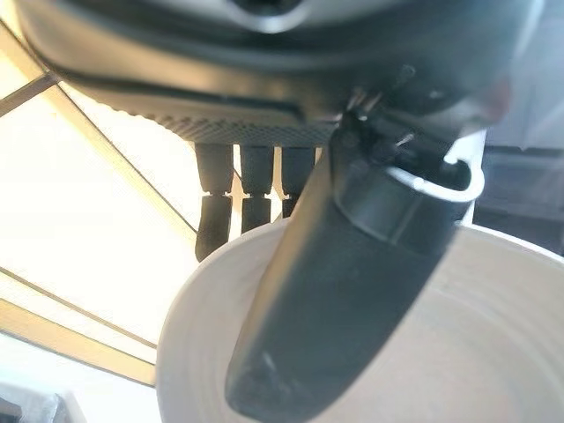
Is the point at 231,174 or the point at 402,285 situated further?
the point at 231,174

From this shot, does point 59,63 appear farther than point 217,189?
No

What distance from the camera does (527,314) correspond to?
0.102 meters

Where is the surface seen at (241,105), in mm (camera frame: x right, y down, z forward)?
(-11, -25, 56)

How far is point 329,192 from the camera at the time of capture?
0.059m

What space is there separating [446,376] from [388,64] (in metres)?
0.137

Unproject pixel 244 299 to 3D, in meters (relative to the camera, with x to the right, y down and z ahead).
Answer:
(-0.021, 0.033, 0.120)

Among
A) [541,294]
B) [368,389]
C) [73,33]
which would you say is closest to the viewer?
[73,33]

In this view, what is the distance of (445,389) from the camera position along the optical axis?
0.125 meters

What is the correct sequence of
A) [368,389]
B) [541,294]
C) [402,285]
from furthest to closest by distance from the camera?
[368,389] → [541,294] → [402,285]

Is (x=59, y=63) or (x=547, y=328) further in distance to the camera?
(x=547, y=328)

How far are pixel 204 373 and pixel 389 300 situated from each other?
0.108 m

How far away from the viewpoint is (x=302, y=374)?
7.9 cm

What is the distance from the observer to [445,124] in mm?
55

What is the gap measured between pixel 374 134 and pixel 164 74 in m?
0.041

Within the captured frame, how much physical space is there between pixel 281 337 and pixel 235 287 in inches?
1.81

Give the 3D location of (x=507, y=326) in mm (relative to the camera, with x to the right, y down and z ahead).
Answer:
(87, 40, 108)

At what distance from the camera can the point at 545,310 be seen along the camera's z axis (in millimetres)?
100

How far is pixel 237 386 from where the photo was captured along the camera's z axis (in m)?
0.089

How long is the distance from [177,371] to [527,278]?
0.478 ft

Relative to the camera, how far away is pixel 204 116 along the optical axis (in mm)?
62

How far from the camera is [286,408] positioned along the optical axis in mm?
87
